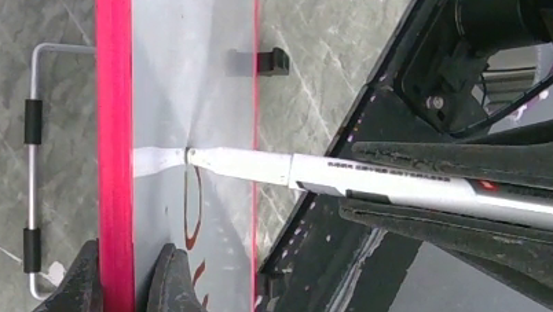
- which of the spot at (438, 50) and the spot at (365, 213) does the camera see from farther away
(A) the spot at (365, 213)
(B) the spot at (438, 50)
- B
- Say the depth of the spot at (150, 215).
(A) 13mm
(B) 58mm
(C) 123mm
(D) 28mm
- C
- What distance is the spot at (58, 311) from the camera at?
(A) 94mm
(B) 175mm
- A
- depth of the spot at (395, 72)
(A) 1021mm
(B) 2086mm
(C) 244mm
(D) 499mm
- D
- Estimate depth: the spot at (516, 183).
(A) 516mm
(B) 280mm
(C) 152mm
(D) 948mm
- C
